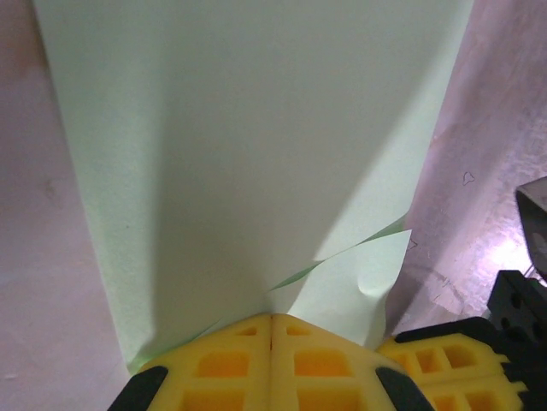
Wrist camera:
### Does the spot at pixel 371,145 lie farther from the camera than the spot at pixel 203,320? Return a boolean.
true

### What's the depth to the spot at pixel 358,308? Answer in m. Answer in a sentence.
The distance from the camera to the spot at pixel 358,308 is 0.13 m.

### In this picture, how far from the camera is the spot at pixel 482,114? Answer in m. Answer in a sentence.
The camera's distance to the spot at pixel 482,114 comes out to 0.15 m.

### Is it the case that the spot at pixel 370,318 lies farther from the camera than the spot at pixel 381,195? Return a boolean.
true

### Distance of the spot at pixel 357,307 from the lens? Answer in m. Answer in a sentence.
The camera sees the spot at pixel 357,307 at a depth of 0.13 m.

